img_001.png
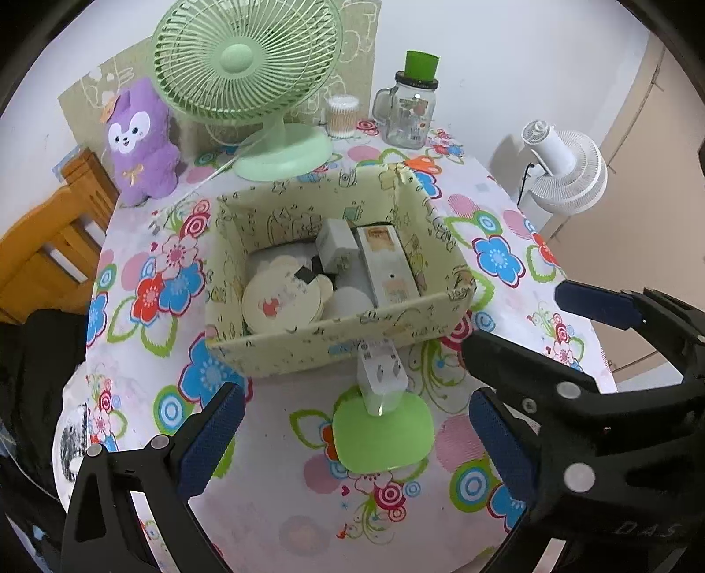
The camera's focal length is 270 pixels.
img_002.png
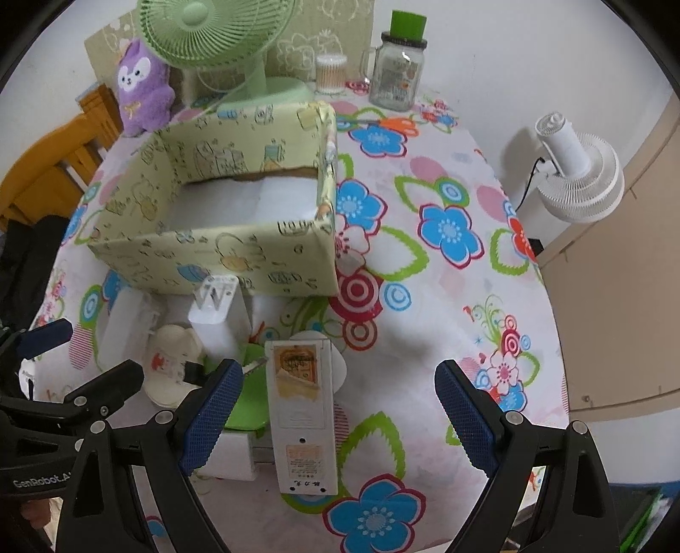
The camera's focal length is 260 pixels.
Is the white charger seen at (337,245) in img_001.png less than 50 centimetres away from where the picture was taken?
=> Yes
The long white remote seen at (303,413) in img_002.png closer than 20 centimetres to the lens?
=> Yes
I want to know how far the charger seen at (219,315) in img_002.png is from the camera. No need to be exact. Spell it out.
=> Fifteen centimetres
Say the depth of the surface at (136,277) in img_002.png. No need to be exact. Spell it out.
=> Eighteen centimetres
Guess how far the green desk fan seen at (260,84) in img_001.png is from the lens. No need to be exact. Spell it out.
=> Twenty centimetres
